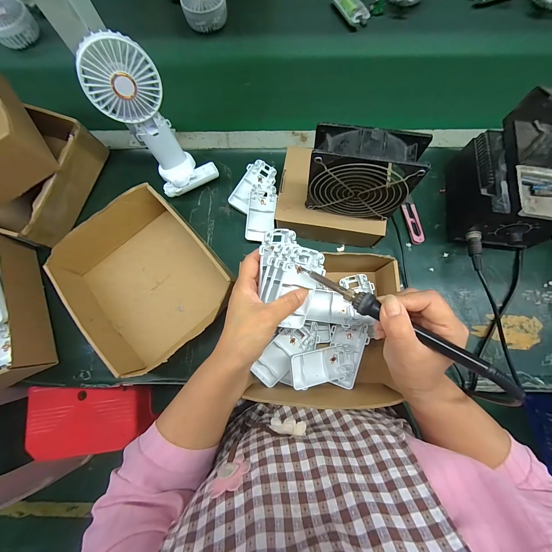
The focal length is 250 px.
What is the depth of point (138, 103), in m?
0.310
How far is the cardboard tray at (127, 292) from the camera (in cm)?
37.2
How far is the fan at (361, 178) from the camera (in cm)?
30.9
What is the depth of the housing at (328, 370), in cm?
33.9
